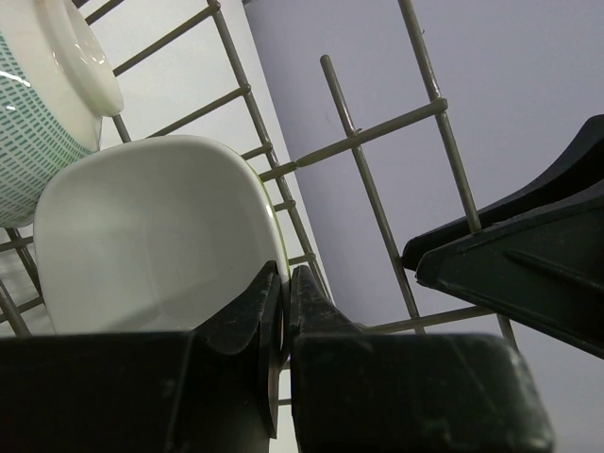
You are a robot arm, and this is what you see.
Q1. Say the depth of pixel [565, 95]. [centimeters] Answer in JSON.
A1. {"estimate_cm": 54.7}

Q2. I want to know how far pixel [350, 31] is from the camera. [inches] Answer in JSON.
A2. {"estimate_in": 25.1}

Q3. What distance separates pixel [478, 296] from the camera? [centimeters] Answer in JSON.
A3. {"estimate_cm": 14.5}

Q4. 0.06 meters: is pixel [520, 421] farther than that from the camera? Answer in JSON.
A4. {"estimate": false}

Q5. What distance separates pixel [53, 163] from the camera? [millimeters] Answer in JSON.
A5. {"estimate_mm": 138}

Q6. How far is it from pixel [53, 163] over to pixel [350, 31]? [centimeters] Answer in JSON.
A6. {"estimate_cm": 61.9}

